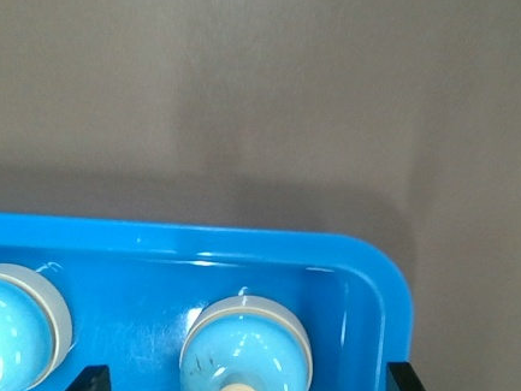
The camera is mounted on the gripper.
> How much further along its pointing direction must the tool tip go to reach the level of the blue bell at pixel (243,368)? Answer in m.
The blue bell at pixel (243,368): 0.025 meters.
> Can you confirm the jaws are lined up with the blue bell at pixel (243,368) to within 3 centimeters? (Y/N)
Y
